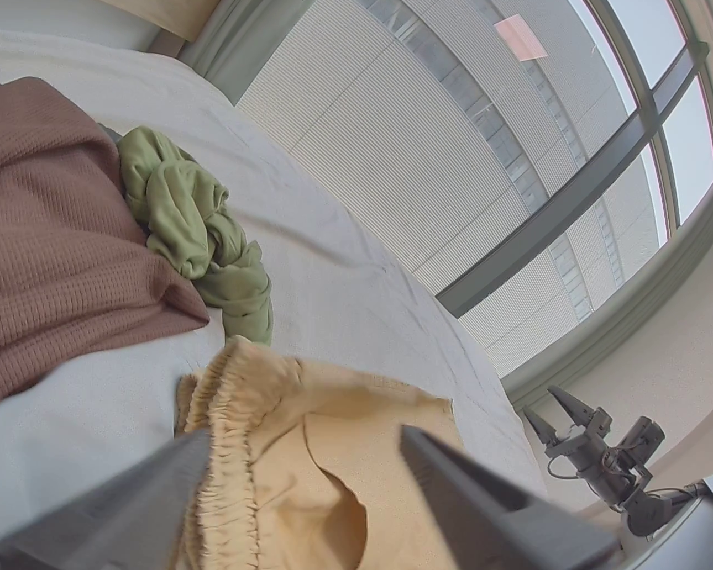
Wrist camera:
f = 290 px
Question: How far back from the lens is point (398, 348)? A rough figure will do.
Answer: 20 in

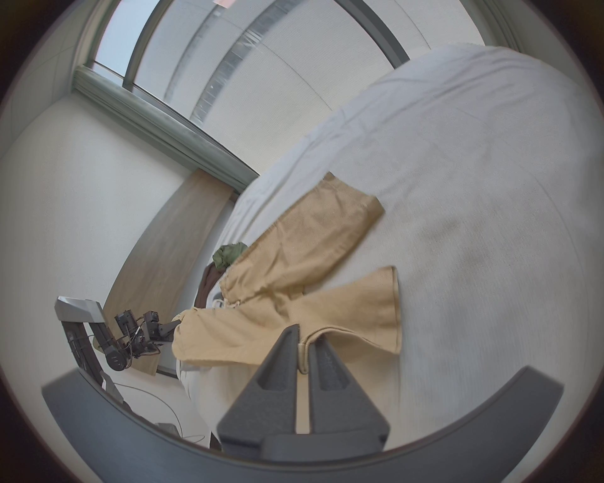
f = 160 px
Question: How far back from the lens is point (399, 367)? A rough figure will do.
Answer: 5 in

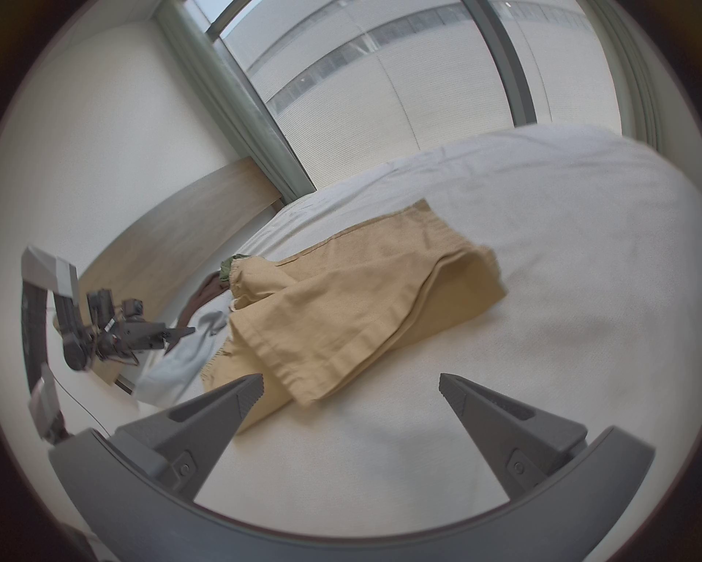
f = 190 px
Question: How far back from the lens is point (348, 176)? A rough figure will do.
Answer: 45 in

